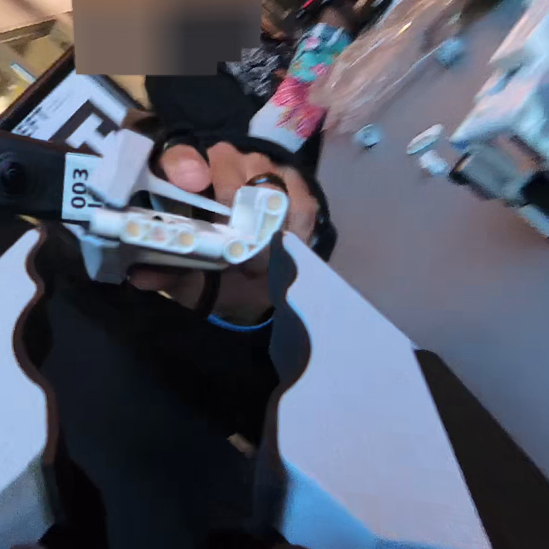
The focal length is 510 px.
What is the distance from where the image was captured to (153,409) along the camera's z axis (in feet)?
1.063

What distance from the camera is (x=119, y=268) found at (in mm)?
180

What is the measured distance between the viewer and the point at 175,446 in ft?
1.018

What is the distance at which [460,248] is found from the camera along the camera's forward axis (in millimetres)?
273

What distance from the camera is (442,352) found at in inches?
9.04

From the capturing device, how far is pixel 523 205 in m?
0.206

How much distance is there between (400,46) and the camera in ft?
1.834
